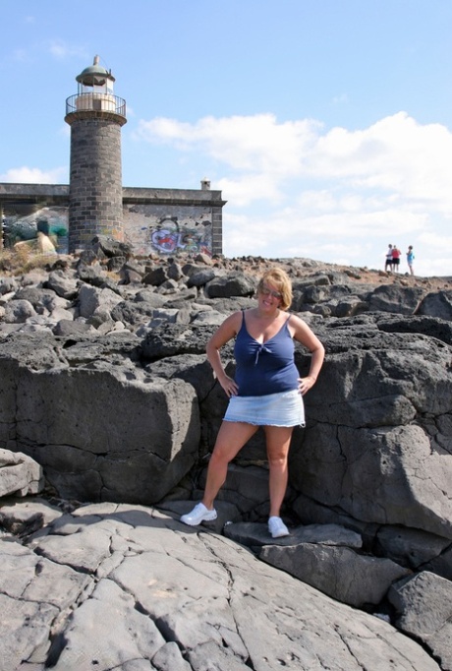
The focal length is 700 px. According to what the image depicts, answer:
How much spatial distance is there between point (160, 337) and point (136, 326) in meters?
6.54

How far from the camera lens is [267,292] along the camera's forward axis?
381cm

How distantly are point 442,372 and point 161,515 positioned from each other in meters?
1.82

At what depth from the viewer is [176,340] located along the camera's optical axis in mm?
5141

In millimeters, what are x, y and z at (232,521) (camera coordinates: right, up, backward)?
(37, -1086, -4066)

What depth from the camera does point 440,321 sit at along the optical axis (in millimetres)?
4977

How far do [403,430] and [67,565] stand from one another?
6.37 feet

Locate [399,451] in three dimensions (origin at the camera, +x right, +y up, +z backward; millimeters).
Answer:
(951, -633, -3824)

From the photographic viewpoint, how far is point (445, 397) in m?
4.05

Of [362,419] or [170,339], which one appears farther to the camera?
[170,339]

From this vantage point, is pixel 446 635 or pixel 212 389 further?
pixel 212 389

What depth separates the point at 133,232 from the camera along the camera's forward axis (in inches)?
1189

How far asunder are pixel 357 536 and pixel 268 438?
70 cm

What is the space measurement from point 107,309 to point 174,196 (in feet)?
60.0

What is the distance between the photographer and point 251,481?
4.22m

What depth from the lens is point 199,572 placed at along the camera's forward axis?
318cm

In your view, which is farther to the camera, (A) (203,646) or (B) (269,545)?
(B) (269,545)

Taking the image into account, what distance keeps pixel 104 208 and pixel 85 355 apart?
24.0 m

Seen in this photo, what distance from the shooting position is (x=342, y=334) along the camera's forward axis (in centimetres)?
474

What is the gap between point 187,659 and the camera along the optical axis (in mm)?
2590

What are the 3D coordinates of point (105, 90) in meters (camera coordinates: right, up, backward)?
(-5.12, 10.42, -29.62)

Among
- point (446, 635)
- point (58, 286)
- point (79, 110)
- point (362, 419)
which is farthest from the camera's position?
point (79, 110)

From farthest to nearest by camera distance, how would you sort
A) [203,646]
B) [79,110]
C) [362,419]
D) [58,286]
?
[79,110], [58,286], [362,419], [203,646]
